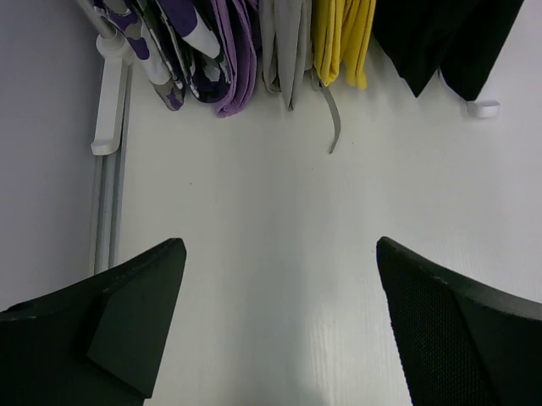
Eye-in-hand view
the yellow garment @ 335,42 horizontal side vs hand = right
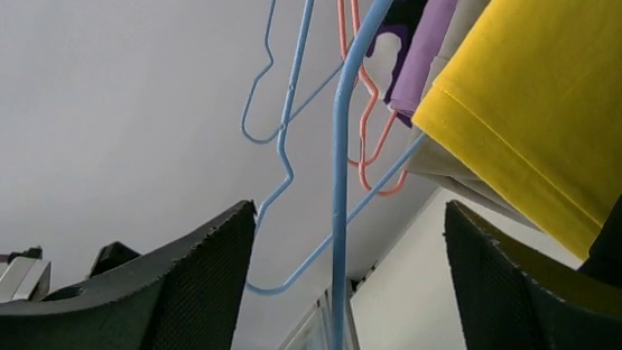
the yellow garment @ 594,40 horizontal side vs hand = right
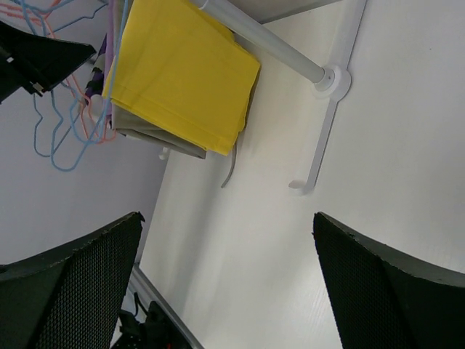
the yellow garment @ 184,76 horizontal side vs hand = left
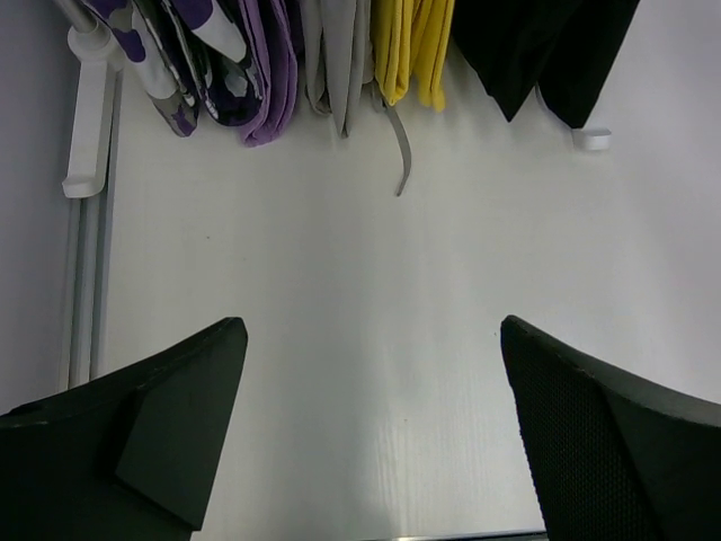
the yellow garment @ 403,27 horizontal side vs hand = right
